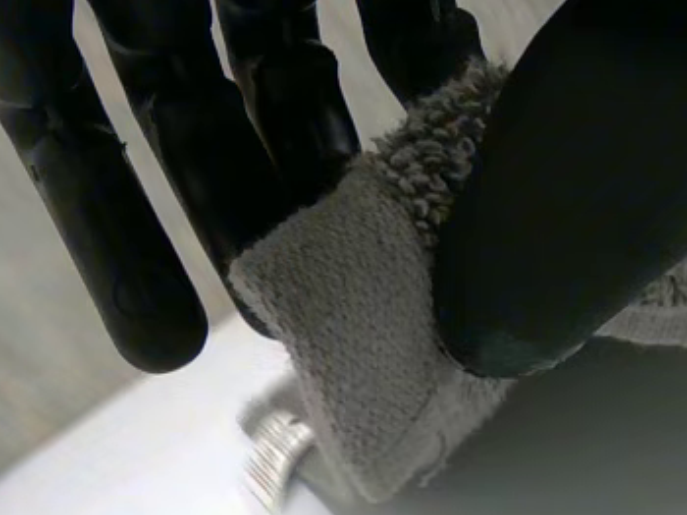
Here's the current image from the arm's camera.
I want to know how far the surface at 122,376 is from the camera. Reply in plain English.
Looking through the camera, the surface at 122,376 is about 61.0 centimetres away.

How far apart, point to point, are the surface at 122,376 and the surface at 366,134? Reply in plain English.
The vector from the surface at 122,376 to the surface at 366,134 has a length of 27.0 centimetres.

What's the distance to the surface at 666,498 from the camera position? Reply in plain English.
The distance from the camera to the surface at 666,498 is 22.6 centimetres.

